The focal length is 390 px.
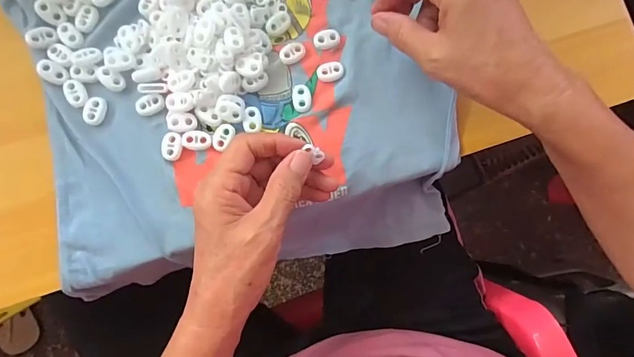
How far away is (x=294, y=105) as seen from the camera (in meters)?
0.324

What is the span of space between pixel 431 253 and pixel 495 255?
58.6 cm

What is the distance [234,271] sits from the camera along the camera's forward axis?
243 mm

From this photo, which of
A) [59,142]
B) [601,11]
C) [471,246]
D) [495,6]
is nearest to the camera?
[495,6]

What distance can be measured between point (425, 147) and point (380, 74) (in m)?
0.073

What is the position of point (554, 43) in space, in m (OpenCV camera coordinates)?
(0.221, -0.126, 0.367)

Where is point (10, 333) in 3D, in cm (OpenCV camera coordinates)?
(-58.6, 29.7, 75.3)

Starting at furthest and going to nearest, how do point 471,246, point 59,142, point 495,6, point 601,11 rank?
point 471,246, point 601,11, point 59,142, point 495,6

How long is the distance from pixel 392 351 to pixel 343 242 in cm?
10.8

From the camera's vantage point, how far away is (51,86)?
11.98 inches

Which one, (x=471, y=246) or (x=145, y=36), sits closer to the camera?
(x=145, y=36)

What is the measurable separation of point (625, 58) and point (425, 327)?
1.051 ft

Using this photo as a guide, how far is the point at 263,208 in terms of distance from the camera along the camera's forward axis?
253mm

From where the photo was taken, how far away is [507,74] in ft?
0.800

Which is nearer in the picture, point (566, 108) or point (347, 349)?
point (566, 108)

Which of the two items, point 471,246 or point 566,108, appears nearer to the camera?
point 566,108

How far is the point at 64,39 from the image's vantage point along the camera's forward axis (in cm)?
30.9

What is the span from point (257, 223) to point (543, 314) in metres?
0.321

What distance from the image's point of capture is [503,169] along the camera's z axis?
54.3cm

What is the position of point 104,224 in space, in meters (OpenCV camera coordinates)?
(-0.163, 0.036, 0.303)

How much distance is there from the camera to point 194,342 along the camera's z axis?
0.810ft

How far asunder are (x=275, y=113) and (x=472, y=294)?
29.4 centimetres

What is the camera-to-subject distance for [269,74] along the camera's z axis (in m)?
0.328
